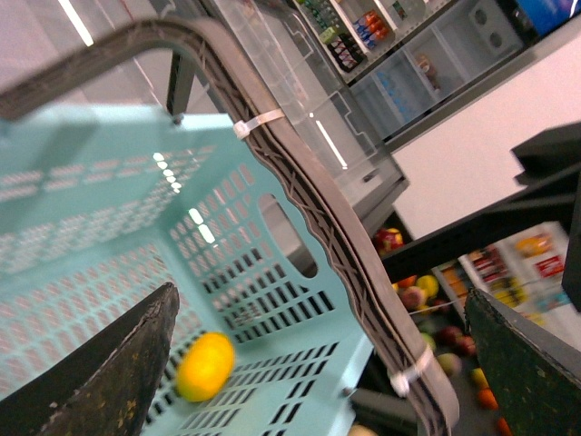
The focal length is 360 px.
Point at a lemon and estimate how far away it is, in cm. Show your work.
Position in the image: (204, 370)
Opposite edges: (187, 399), (225, 335)
Apparent span = √((225 − 187)² + (399 − 335)²) = 74 px
Real span ≈ 7.7 cm
Depth = focal length × real span / apparent span = 360 × 7.7 / 74 = 37.5 cm
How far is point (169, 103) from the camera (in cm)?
27.4
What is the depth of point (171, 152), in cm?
32.6
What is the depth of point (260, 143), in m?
0.177
